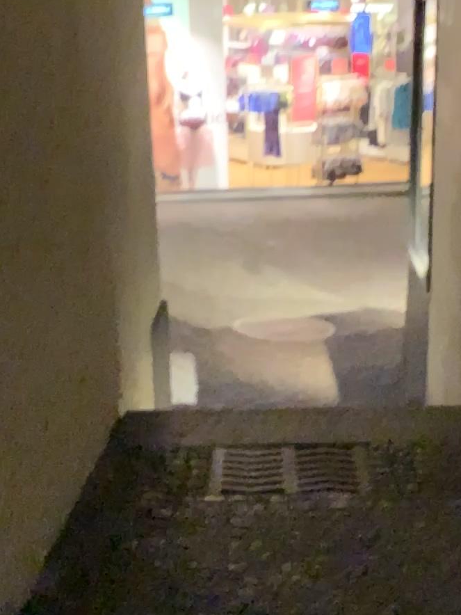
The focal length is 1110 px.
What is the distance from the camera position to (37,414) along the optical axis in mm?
2950

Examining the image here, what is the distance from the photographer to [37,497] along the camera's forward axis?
2.94 m

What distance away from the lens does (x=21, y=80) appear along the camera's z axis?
9.19 feet

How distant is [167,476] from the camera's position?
362 cm

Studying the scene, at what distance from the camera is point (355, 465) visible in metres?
3.64

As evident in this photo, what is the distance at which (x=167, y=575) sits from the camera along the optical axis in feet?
9.65

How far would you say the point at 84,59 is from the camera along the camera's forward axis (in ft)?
11.7

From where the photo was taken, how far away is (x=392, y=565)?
9.71 ft
